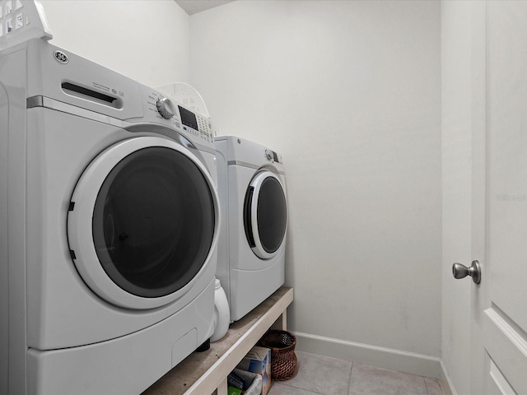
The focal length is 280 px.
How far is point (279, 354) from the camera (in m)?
1.571
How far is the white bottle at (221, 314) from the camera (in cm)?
119.3
